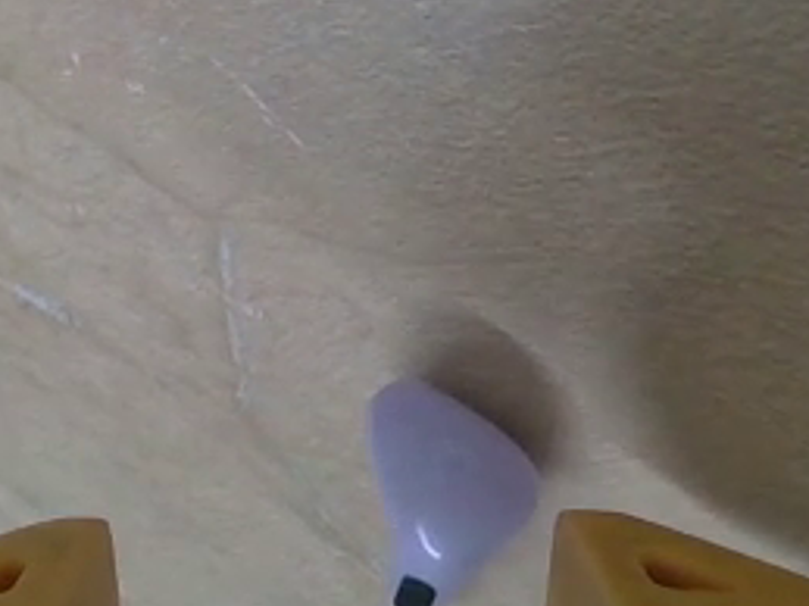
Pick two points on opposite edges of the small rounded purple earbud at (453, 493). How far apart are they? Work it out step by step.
Real size ≈ 1.3 cm
Opposite edges: (384, 503), (536, 483)
Size in the image = √((536 − 384)² + (503 − 483)²) = 153 px
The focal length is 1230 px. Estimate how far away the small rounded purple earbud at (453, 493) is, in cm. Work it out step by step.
Depth = focal length × real size ÷ size in the image = 1230 × 1.3 ÷ 153 = 10.5 cm
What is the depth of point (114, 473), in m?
0.150
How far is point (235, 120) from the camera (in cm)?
11.1
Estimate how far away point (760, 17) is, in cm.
8.0
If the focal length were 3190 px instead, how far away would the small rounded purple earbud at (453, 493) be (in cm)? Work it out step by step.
Depth = focal length × real size ÷ size in the image = 3190 × 1.3 ÷ 153 = 27.1 cm
